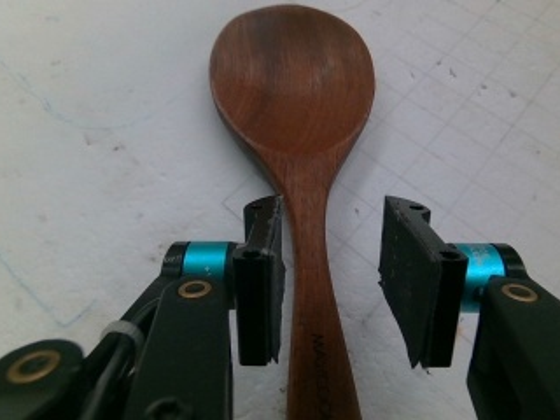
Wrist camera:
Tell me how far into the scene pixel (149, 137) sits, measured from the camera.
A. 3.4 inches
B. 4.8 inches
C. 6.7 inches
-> C
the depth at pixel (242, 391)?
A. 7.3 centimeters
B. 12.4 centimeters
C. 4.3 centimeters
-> B
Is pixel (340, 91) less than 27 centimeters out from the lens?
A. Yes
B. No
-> A
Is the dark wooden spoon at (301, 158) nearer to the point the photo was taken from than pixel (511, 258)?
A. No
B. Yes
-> A
